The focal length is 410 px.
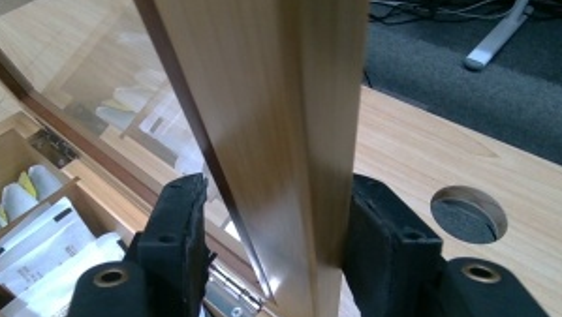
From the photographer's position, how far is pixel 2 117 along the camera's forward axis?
0.35m

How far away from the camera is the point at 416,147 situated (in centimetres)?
34.3

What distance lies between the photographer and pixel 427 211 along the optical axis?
0.981ft

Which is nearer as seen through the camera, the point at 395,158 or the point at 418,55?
the point at 395,158

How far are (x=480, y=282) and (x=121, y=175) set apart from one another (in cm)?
18.1

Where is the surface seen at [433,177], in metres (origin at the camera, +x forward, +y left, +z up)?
(0.322, -0.114, -0.015)

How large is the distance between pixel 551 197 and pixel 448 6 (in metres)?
1.72

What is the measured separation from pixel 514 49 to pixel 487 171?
1.56 metres

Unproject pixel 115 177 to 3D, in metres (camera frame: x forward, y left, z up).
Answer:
(0.208, 0.088, -0.010)

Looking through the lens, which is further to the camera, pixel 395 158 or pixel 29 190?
pixel 395 158

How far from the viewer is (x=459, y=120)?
137.2cm

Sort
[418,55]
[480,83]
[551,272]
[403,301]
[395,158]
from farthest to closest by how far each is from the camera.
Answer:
[418,55], [480,83], [395,158], [551,272], [403,301]

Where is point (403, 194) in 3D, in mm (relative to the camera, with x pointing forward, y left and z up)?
(309, -88, -27)

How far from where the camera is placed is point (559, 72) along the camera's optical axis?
5.120 feet

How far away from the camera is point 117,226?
0.665ft

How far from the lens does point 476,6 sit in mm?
1823

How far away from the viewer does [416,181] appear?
1.044 ft

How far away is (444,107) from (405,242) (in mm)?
1451

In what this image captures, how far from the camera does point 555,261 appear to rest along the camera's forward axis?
0.28m

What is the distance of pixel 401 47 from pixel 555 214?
1.45 m

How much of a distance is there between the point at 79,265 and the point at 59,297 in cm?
1.8

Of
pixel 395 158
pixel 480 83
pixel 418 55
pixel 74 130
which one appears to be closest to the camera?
pixel 74 130

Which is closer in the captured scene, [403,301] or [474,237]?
[403,301]
